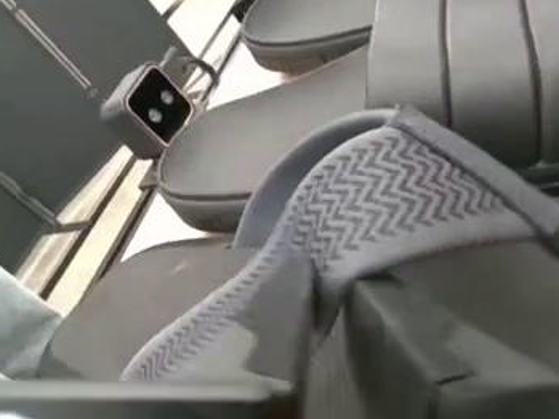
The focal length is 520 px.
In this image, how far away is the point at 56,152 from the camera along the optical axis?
2409 mm

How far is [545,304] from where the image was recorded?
0.140m

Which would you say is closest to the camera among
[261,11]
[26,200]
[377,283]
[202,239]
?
[377,283]

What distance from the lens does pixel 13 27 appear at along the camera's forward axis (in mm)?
2290

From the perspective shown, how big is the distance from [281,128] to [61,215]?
2.336 metres

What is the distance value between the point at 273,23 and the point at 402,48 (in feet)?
0.561

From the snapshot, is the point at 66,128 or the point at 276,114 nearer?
the point at 276,114

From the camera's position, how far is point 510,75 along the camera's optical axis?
14.8cm

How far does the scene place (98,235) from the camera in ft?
6.692

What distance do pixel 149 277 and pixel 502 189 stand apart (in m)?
0.175

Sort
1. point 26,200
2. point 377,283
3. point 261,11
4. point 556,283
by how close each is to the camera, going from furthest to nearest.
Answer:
point 26,200, point 261,11, point 556,283, point 377,283

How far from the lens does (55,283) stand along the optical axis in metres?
1.963

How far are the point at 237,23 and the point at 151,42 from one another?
252.7 centimetres

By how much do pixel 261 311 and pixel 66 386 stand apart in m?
0.044

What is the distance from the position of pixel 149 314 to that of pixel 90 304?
0.190ft

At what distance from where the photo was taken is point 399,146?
99 millimetres

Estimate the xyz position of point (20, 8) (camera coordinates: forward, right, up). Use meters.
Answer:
(2.297, -1.187, 0.919)

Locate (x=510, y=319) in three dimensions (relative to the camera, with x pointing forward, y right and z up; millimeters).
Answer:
(142, 63, -30)

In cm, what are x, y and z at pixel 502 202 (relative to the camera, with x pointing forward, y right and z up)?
(9.4, 4.0, 0.1)

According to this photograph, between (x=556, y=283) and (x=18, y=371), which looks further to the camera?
(x=18, y=371)

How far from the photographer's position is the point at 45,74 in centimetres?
239.0

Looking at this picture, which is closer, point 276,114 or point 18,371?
point 276,114

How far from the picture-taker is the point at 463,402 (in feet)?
0.178
